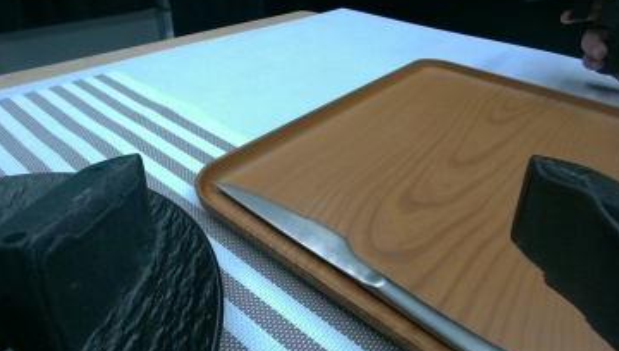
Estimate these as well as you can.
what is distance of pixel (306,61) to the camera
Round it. 49 cm
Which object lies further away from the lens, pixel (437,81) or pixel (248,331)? pixel (437,81)
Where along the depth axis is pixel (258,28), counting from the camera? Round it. 61 cm
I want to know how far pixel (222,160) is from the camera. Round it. 26 cm
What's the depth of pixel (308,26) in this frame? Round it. 64 cm
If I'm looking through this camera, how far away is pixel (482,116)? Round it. 37 cm
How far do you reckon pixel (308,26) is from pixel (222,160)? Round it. 46 cm
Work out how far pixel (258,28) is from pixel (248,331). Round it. 54 cm
